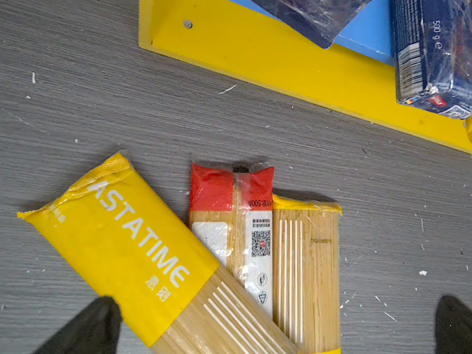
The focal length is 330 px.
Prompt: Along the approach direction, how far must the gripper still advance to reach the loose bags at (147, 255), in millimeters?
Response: Roughly 147 millimeters

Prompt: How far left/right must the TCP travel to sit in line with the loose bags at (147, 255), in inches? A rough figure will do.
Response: Left by 4 inches

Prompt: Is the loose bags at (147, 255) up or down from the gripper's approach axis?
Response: Down

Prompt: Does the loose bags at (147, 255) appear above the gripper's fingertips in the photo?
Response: Yes

